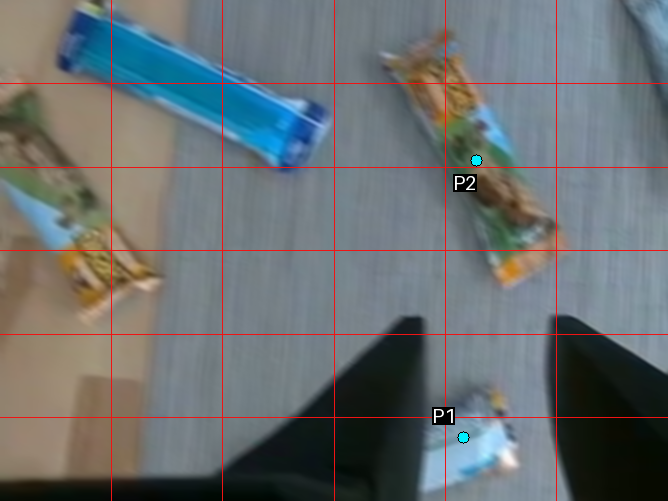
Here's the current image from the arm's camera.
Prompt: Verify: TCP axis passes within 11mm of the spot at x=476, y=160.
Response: No

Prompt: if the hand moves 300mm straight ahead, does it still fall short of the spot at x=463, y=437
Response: No

